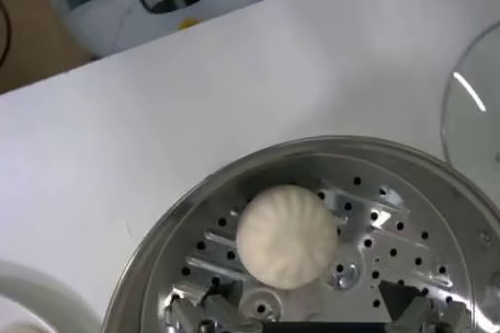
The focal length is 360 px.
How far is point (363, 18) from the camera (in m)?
0.445
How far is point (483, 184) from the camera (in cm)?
47.4
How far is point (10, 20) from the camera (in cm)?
103.2
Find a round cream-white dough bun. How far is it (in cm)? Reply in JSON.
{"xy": [285, 236], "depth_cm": 24.6}
